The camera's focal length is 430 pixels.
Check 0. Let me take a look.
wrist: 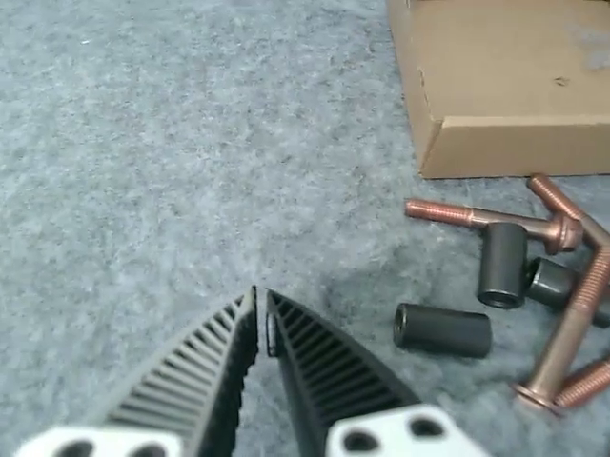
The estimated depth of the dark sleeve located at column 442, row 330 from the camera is 15.7 cm.
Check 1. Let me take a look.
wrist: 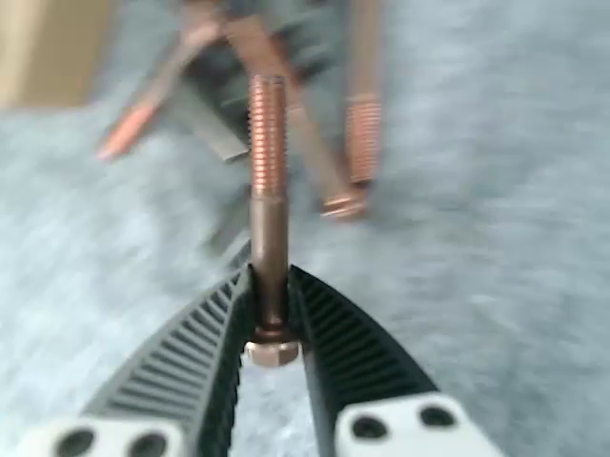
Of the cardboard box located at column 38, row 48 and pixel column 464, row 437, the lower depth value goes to pixel column 464, row 437.
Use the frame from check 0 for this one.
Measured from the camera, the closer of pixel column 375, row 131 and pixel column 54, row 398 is pixel column 54, row 398.
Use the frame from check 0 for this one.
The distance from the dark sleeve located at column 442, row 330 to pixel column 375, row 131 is 10.3 cm.
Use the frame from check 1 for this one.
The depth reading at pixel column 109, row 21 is 14.9 cm.
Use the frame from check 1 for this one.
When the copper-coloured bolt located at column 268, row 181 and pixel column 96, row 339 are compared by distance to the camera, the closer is the copper-coloured bolt located at column 268, row 181.
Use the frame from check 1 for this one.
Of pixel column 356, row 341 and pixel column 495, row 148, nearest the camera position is pixel column 356, row 341.
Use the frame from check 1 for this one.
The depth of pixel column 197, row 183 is 16.7 cm.
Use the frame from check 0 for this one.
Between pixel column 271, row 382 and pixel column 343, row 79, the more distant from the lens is pixel column 343, row 79.
